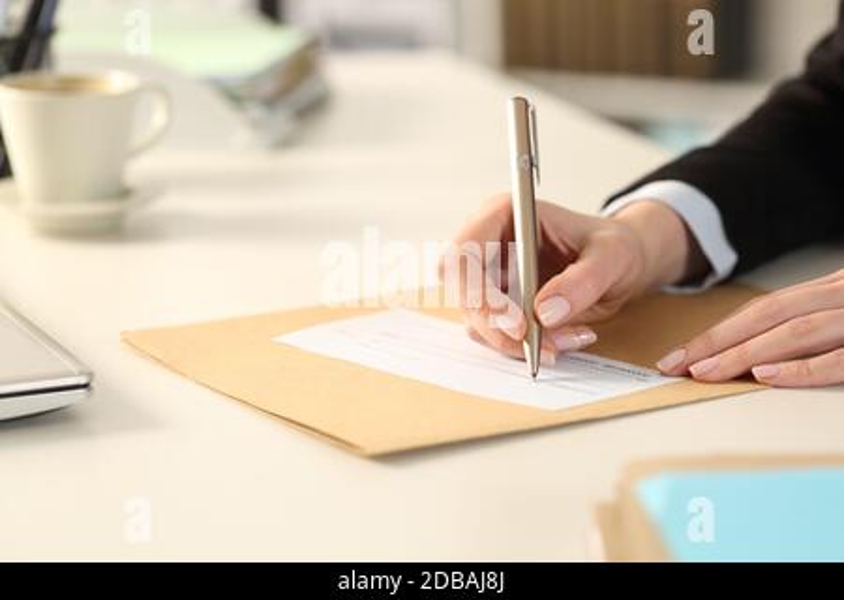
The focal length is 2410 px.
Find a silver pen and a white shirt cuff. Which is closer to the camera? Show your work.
Silver pen: at (526, 216), depth ≈ 114.6 cm
White shirt cuff: at (694, 222), depth ≈ 132.3 cm
Comparison: 114.6 < 132.3
Closer to the camera: silver pen
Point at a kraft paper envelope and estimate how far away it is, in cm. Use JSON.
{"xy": [417, 404], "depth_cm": 109.5}
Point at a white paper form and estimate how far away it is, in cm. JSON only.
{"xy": [469, 362], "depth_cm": 116.5}
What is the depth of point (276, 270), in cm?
135.9
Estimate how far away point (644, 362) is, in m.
1.165
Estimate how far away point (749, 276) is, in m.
1.335
